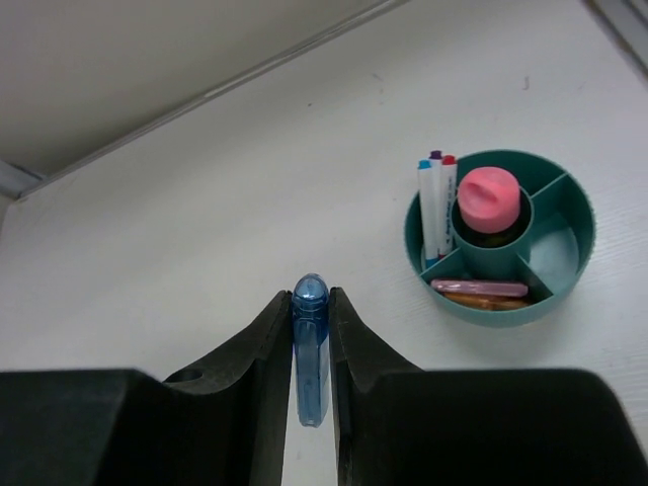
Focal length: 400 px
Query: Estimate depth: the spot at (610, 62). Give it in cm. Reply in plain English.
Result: From the lens, the spot at (610, 62) is about 44.1 cm away.
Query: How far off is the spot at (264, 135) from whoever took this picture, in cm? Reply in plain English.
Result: The spot at (264, 135) lies at roughly 61.8 cm from the camera.
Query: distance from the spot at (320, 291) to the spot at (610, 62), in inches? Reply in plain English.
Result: The distance from the spot at (320, 291) to the spot at (610, 62) is 19.5 in.
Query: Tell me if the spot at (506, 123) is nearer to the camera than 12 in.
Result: no
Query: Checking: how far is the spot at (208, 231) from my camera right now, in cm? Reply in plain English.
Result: The distance from the camera to the spot at (208, 231) is 59.0 cm.
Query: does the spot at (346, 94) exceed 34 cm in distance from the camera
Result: yes
